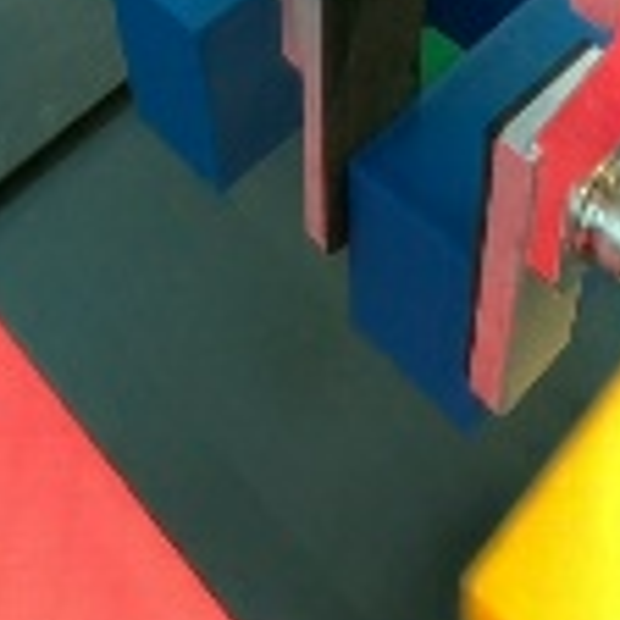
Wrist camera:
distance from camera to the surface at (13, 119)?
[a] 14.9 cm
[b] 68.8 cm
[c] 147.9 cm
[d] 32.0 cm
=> [d]
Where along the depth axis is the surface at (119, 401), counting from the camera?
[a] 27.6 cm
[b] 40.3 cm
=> [a]
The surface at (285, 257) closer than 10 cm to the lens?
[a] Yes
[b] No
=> [b]
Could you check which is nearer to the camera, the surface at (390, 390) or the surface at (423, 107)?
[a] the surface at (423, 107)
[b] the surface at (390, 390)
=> [a]
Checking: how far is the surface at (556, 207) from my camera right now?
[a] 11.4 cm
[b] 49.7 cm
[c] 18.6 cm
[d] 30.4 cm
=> [a]
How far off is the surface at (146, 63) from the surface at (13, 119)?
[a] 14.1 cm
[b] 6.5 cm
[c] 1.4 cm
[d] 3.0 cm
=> [a]
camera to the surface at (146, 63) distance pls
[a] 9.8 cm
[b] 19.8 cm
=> [b]
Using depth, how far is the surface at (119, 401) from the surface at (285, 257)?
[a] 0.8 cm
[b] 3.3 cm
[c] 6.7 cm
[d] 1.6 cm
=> [c]
